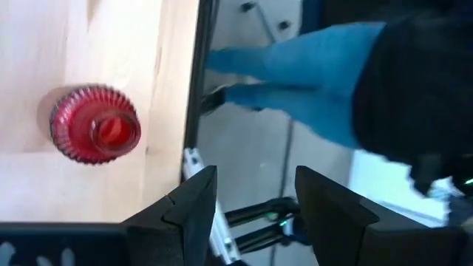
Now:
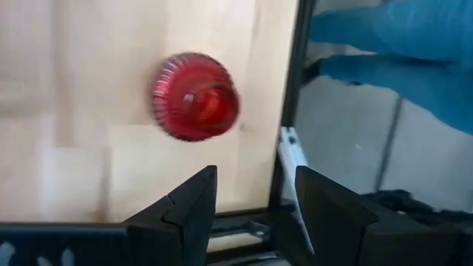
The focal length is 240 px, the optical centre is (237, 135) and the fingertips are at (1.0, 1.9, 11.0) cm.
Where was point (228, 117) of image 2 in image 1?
[131, 140]
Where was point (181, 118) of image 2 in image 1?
[84, 143]
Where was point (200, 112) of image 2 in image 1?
[103, 137]
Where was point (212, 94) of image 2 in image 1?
[116, 121]
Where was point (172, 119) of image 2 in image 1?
[74, 144]
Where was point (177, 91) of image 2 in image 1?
[78, 119]
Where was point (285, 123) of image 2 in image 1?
[188, 145]
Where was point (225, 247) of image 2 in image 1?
out of view
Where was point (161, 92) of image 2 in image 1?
[61, 119]
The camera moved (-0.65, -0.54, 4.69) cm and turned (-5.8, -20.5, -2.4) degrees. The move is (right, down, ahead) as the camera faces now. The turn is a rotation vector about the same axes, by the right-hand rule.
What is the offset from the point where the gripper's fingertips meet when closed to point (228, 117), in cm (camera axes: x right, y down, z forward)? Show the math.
In image 1: (131, 140)
Lens distortion: small
Without the rotation = (131, 140) rotated by (5.8, 20.5, 2.4) degrees = (223, 114)
Parallax in x = 223 - 228 = -5 px, too small to triangulate
Depth by eye ≈ 13.9 cm
Right of the camera = (x - centre x) * depth / focal length = (228 - 237) * 13.9 / 240 = -0.5 cm
Down from the camera = (y - centre y) * depth / focal length = (117 - 135) * 13.9 / 240 = -1.0 cm
Offset = (right, down, depth) - fingertips = (-0.5, -1.0, 13.9) - (1.0, 1.9, 11.0) = (-1.5, -2.9, 2.9) cm
Would closing now pinch that exact spot? no
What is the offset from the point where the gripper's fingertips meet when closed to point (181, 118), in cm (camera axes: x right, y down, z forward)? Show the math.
In image 1: (84, 143)
Lens distortion: small
Without the rotation = (84, 143) rotated by (5.8, 20.5, 2.4) degrees = (186, 115)
Parallax in x = 186 - 181 = 5 px, too small to triangulate
Depth by eye ≈ 14.2 cm
Right of the camera = (x - centre x) * depth / focal length = (181 - 237) * 14.2 / 240 = -3.3 cm
Down from the camera = (y - centre y) * depth / focal length = (118 - 135) * 14.2 / 240 = -1.0 cm
Offset = (right, down, depth) - fingertips = (-3.3, -1.0, 14.2) - (1.0, 1.9, 11.0) = (-4.3, -2.9, 3.2) cm
Would closing now pinch that exact spot? no
